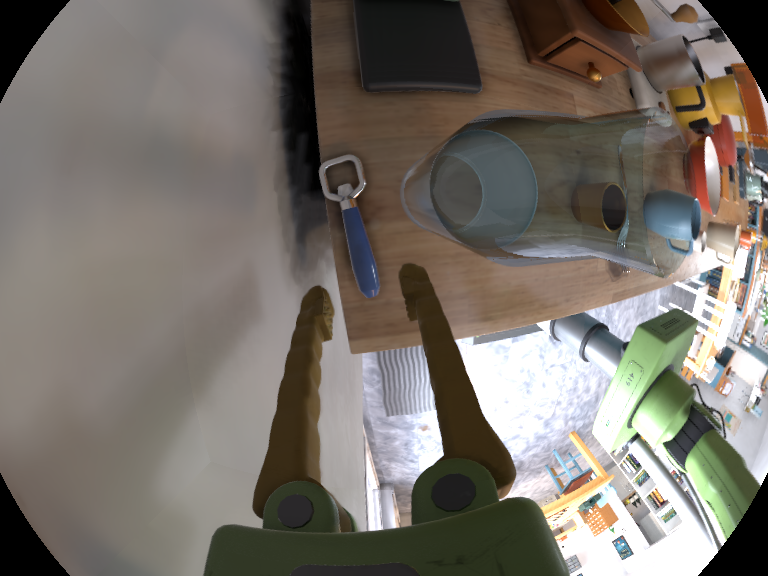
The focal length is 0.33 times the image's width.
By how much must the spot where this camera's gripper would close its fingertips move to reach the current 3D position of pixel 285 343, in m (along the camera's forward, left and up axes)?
(0.047, 0.078, -0.048)

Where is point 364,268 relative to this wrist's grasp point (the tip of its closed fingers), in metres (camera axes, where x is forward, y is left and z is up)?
(0.064, 0.006, 0.021)

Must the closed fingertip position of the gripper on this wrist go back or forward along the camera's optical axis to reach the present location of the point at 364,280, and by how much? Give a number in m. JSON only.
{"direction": "forward", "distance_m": 0.068}

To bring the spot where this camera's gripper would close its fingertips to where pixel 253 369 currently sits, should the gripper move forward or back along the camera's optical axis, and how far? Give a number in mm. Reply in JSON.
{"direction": "back", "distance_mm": 22}

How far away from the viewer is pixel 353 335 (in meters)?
0.285

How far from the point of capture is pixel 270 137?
0.696 ft

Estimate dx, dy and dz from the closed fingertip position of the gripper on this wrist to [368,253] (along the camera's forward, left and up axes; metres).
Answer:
(0.064, 0.002, 0.035)

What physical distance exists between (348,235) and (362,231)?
0.014m

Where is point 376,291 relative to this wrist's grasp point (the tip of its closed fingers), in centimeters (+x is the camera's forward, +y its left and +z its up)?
(7.6, -0.5, 0.0)

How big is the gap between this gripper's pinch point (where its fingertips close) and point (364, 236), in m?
0.080

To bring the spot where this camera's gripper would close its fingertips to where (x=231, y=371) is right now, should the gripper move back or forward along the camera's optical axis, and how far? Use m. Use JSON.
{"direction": "back", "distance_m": 0.049}

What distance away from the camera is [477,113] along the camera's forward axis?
215 millimetres

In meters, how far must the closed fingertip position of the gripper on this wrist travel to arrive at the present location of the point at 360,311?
0.106

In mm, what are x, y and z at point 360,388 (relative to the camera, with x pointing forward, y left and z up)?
(792, 77, -328)

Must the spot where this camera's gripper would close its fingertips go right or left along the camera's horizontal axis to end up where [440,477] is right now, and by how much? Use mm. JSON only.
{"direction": "right", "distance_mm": 25}

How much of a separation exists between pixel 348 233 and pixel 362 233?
1.3 centimetres

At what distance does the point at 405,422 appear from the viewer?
1.544 metres

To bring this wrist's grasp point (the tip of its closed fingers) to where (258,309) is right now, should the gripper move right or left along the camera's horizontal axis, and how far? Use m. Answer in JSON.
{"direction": "left", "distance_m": 0.081}

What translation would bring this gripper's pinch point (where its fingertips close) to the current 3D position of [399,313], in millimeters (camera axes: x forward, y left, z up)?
(107, -29, -25)

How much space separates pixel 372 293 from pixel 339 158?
134 mm
